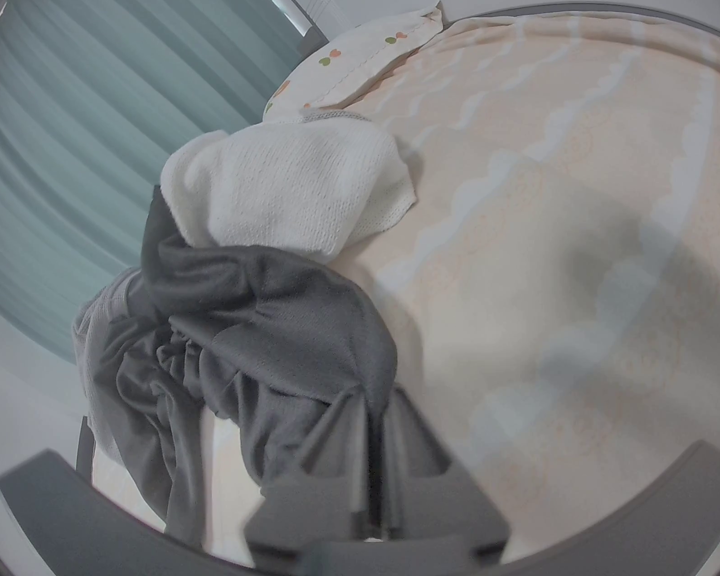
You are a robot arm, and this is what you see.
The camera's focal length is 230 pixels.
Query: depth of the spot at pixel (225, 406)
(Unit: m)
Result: 0.116 metres.
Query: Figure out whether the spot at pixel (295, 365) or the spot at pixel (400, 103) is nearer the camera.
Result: The spot at pixel (295, 365).
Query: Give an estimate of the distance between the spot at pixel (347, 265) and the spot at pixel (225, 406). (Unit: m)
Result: 0.109 metres.
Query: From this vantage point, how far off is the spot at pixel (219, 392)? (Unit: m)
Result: 0.120 metres.
